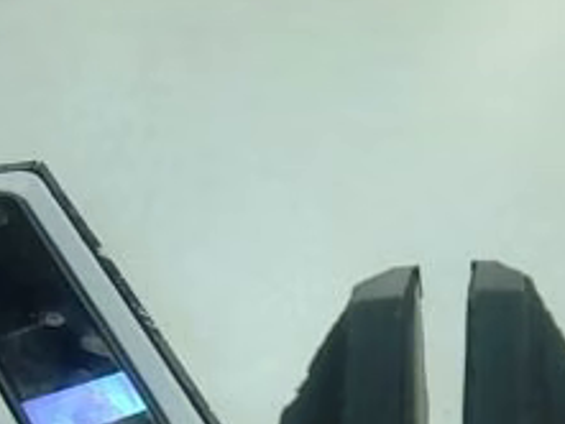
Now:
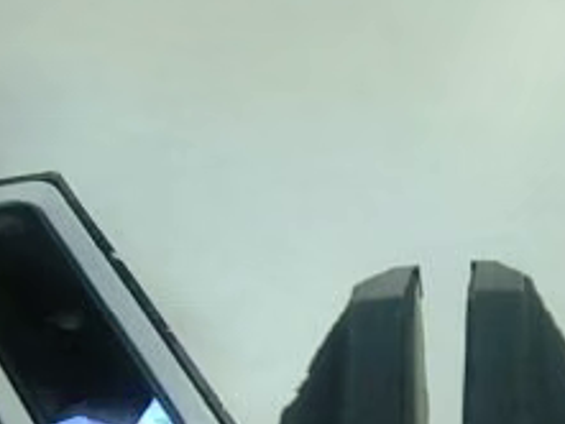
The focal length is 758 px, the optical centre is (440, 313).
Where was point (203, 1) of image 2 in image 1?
out of view
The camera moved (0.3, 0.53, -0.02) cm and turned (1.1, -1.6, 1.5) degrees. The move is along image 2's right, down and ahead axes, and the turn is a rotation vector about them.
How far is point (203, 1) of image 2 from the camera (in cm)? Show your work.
Match in image 1: out of view, so can't triangulate
Estimated depth ≈ 35.0 cm
